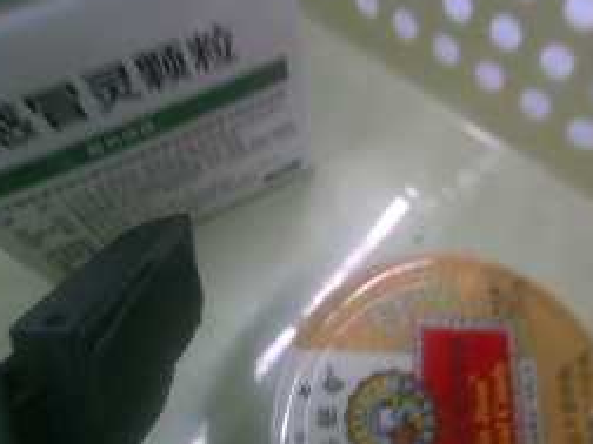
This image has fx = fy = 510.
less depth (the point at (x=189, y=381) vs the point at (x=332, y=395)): the point at (x=332, y=395)
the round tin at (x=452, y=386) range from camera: 98mm
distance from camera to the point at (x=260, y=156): 134mm
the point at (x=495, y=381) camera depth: 98mm
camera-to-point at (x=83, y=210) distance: 121mm
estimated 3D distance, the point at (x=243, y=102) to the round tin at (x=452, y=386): 75mm
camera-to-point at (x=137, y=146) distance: 112mm
